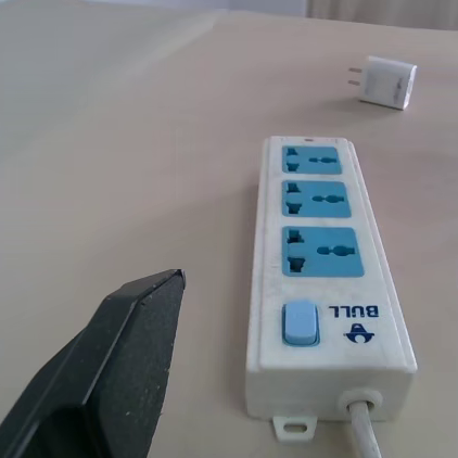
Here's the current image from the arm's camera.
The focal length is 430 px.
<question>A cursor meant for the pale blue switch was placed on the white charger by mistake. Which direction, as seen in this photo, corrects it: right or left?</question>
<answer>left</answer>
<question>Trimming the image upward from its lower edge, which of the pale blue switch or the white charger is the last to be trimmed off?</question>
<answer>the white charger</answer>
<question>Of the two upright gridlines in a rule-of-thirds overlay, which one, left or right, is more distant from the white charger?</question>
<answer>left</answer>
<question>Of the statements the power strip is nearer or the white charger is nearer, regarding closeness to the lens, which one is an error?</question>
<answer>the white charger is nearer</answer>
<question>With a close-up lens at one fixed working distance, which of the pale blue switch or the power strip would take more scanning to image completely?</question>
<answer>the power strip</answer>
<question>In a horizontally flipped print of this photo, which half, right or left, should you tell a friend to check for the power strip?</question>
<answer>left</answer>
